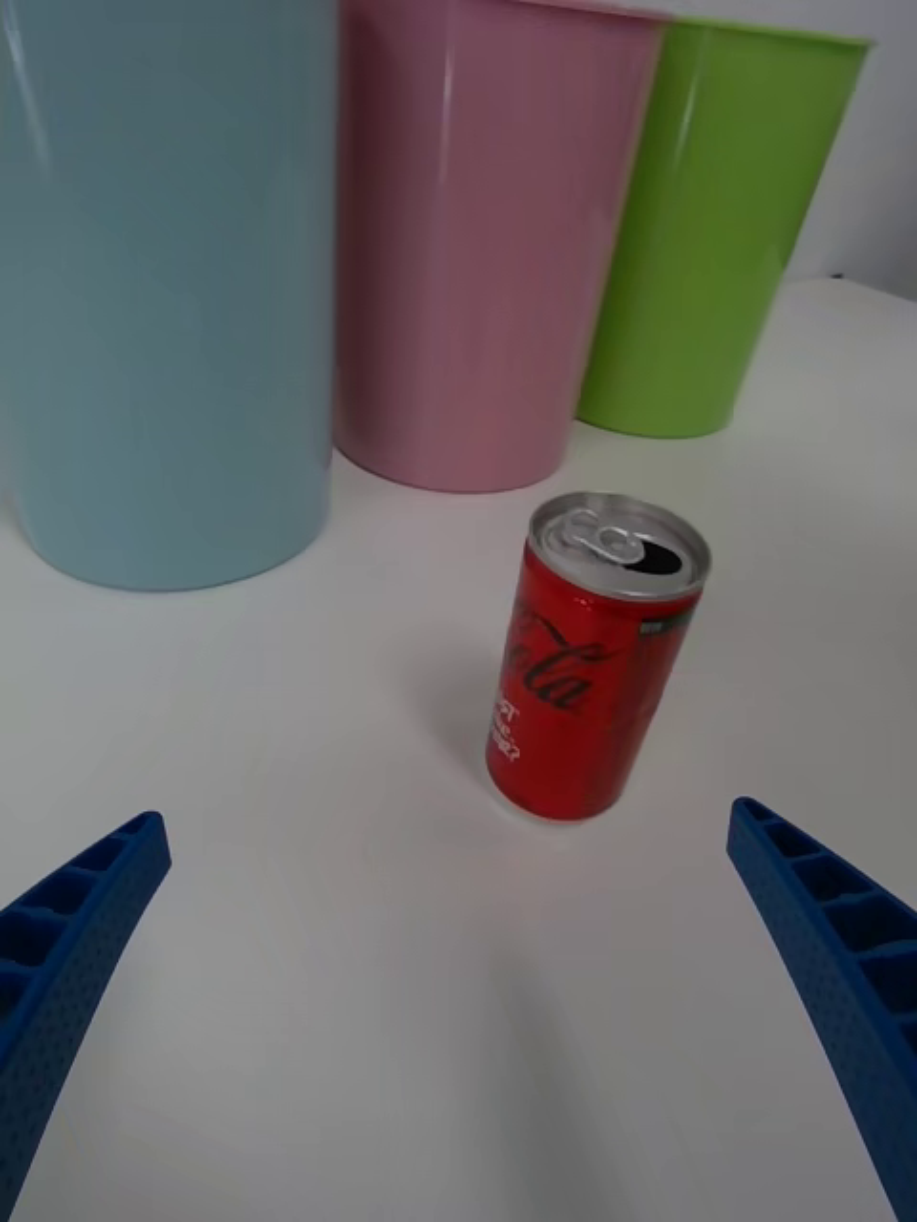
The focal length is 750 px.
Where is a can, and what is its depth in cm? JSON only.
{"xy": [593, 659], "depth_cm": 21.1}
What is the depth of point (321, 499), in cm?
38.0
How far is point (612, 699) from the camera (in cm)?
22.0
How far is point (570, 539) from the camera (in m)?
0.22
